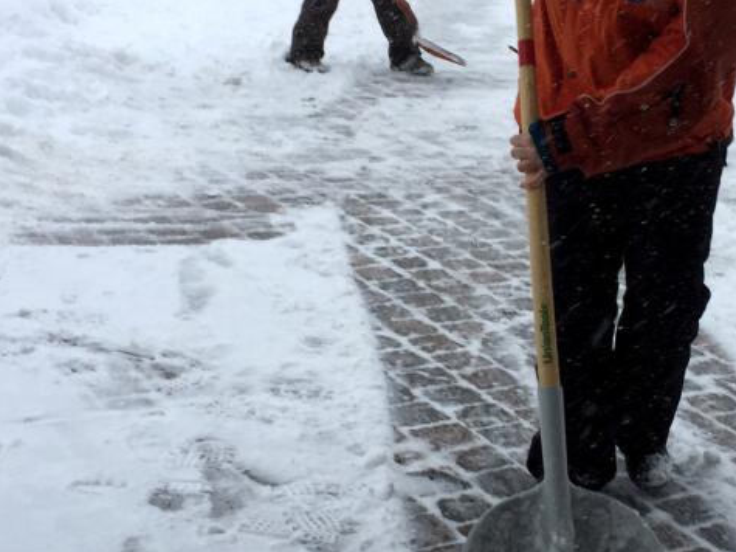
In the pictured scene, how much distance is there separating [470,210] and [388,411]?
2039 millimetres

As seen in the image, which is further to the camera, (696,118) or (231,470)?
(231,470)

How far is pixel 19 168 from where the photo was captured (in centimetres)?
569

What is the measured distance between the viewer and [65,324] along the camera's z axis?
13.5 feet

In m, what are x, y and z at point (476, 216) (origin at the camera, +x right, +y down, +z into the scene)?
(0.48, -0.26, 5.42)

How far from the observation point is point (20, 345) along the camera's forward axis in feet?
12.9

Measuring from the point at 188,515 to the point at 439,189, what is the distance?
3022 millimetres

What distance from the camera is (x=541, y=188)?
2.71 metres

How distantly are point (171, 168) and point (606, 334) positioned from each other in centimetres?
340

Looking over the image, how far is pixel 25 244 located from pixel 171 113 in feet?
7.76

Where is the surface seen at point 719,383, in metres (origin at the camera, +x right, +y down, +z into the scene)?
(1.12, 0.35, 3.85)

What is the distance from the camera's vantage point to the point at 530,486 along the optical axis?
3247mm

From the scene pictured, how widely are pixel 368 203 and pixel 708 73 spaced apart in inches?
122

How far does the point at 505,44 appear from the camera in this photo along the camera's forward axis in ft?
32.4

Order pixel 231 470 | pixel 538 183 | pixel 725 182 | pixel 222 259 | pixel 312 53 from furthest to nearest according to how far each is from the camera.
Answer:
pixel 312 53 → pixel 725 182 → pixel 222 259 → pixel 231 470 → pixel 538 183

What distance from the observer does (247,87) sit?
7.78 m

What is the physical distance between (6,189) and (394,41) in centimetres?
355

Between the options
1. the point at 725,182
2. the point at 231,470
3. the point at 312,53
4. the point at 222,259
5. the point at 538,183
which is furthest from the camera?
the point at 312,53

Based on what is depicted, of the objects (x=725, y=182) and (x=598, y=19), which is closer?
(x=598, y=19)

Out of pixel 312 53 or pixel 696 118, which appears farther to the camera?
pixel 312 53

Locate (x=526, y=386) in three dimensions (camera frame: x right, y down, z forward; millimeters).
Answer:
(488, 341, 3796)

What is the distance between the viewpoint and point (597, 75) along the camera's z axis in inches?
108

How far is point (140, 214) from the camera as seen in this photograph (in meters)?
5.32
